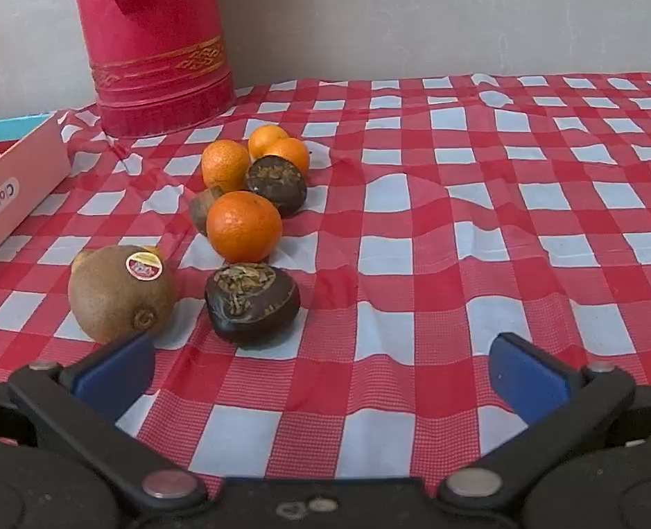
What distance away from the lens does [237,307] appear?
0.226m

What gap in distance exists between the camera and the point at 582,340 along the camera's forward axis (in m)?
0.210

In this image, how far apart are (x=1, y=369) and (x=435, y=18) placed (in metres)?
0.519

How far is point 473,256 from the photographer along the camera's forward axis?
0.257 m

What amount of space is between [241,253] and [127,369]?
0.162 metres

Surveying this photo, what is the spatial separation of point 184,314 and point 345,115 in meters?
0.271

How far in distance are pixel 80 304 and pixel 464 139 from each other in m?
0.303

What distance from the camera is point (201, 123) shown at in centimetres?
47.8

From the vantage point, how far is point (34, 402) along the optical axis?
7.3 cm

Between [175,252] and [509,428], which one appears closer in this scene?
[509,428]

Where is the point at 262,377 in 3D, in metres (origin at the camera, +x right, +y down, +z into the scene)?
(-0.027, 0.049, 0.220)

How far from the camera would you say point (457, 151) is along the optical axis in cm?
37.3

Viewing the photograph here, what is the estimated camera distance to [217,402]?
0.210m

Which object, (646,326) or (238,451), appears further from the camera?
(646,326)

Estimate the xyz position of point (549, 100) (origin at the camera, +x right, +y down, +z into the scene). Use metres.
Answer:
(0.217, -0.154, 0.447)

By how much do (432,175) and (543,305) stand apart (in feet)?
0.488

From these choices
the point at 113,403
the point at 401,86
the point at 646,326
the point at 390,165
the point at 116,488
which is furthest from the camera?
the point at 401,86

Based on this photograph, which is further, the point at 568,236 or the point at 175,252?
the point at 175,252

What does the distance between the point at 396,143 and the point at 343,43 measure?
0.213m

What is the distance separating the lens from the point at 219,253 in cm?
27.9

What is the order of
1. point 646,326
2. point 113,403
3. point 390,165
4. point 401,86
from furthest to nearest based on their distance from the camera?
point 401,86, point 390,165, point 646,326, point 113,403

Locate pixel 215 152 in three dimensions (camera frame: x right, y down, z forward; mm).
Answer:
(-74, -75, 338)

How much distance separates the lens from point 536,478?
6.0 centimetres
